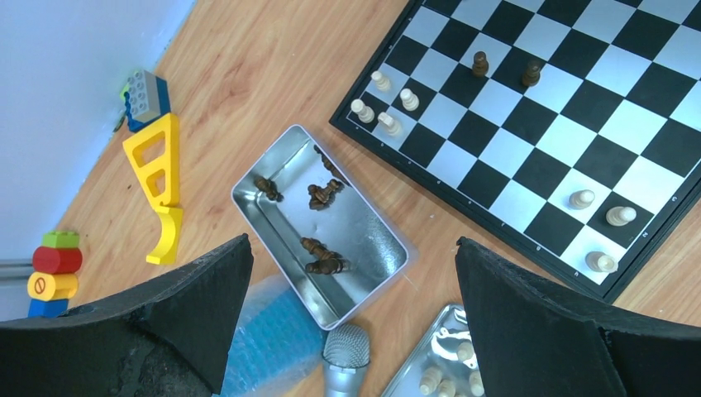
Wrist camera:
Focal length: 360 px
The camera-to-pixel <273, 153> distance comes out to 40.4 cm.
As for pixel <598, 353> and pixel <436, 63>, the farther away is pixel <436, 63>.
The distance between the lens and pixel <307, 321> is 35.2 cm.
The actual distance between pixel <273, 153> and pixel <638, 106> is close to 34.9 cm.
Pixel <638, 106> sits 29.7 cm from the camera.
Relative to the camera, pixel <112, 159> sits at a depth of 54.9 cm.
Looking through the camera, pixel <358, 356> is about 34.3 cm away.
